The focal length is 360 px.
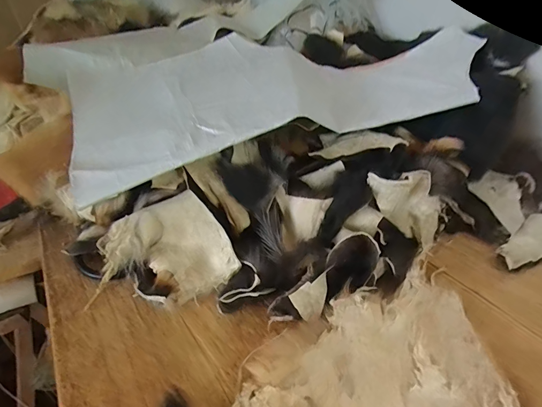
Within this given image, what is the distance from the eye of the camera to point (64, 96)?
1.855 feet

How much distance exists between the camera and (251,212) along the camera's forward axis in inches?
17.83

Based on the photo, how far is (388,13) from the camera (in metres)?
0.705

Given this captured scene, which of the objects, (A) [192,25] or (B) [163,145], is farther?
(A) [192,25]

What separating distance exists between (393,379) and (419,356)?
38 mm

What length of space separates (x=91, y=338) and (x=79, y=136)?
27.7 centimetres

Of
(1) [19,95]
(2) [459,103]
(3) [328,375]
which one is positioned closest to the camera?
(3) [328,375]

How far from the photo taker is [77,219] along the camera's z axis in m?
0.482

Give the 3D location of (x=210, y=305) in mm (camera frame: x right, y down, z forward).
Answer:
(-68, 114, 397)

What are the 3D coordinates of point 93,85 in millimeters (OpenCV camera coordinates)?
(-279, -185, 559)

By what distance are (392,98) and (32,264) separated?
22.26 inches

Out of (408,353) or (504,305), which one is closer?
(408,353)

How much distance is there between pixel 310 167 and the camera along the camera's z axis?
48.6cm

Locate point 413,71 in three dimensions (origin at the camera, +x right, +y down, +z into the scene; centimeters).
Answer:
(21.7, -20.1, 54.2)

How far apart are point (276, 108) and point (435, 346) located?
0.310m

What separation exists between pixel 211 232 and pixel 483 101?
16.28 inches

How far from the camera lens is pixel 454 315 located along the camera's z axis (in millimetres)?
385

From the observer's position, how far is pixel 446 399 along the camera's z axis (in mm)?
305

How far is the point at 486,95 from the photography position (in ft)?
1.631

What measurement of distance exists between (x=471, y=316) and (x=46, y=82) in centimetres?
77.4

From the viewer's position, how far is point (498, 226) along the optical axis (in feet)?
1.625

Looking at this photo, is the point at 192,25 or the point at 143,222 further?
the point at 192,25

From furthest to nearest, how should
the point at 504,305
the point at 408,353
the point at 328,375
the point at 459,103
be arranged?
the point at 459,103
the point at 504,305
the point at 408,353
the point at 328,375
